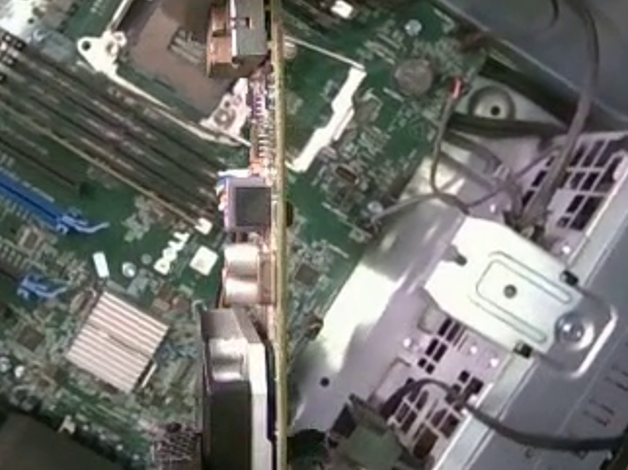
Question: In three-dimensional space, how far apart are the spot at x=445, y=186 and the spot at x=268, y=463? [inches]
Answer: 13

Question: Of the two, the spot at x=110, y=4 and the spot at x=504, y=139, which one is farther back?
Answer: spot at x=504, y=139

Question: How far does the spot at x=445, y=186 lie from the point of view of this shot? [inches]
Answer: 18

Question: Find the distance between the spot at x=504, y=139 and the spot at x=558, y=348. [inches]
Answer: 5

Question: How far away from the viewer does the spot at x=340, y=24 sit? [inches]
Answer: 17

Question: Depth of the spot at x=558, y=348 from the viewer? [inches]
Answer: 15

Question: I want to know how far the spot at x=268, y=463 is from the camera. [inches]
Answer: 5

